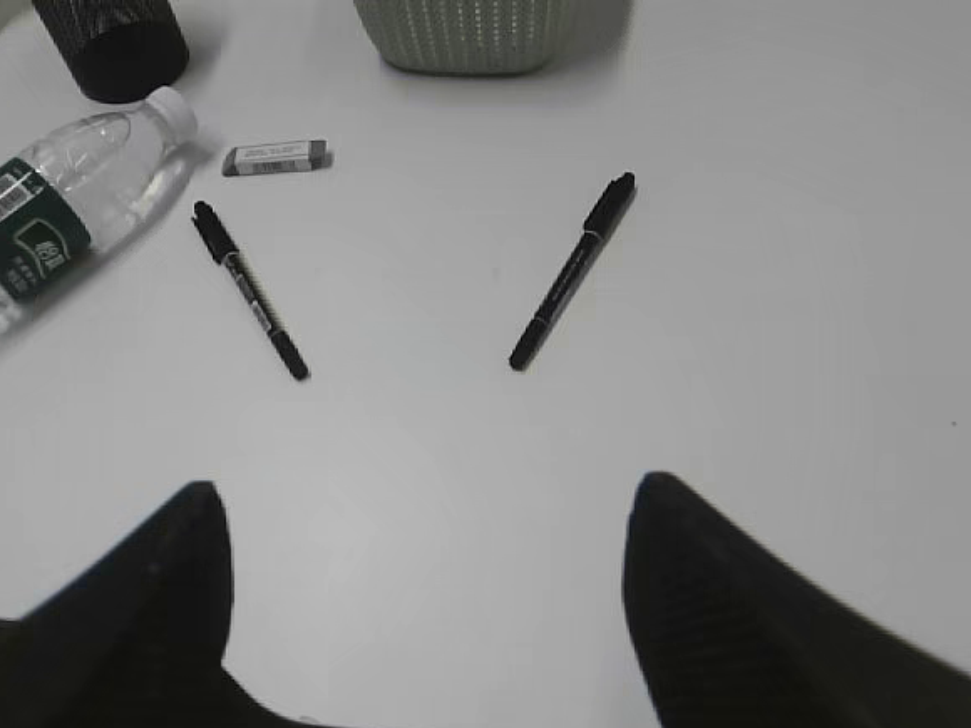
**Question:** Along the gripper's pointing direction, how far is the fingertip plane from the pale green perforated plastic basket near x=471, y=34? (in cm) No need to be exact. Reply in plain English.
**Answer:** The approach-axis offset between the TCP and the pale green perforated plastic basket near x=471, y=34 is 42 cm.

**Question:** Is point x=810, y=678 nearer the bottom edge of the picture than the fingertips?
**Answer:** Yes.

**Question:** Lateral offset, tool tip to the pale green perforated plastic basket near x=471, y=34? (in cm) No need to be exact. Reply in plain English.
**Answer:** Laterally, the pale green perforated plastic basket near x=471, y=34 lies away from the gripper tips by 3 cm right.

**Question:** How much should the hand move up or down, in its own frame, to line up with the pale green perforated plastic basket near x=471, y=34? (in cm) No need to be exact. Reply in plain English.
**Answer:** The TCP, moving up or down in the gripper's own frame to center on the pale green perforated plastic basket near x=471, y=34, needs to go 5 cm up.

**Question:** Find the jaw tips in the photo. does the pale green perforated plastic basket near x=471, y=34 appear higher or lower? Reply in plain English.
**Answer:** In the photo, the pale green perforated plastic basket near x=471, y=34 appears higher than the jaw tips.

